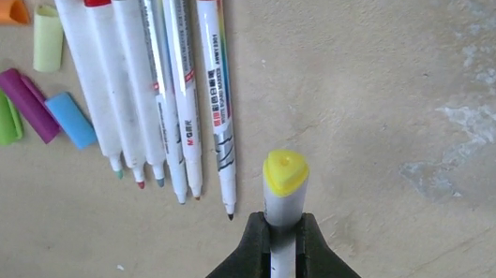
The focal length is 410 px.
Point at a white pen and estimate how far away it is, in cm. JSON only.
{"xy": [142, 74], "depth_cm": 19.1}
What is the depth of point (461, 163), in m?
0.207
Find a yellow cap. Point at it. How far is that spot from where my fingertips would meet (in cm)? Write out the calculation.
Where the fingertips would meet: at (284, 221), depth ≈ 15.0 cm
Yellow cap: at (285, 168), depth ≈ 11.7 cm
Forward = object depth - fingertip depth = 11.7 - 15.0 = -3.3 cm
Right of the fingertips ≈ 0.1 cm
Down from the fingertips ≈ -1.9 cm
Straight-line distance = √(forward² + right² + down²) = √((-3.3)² + 0.1² + (-1.9)²) = 3.8 cm
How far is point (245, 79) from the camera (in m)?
0.197
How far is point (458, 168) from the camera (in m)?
0.208
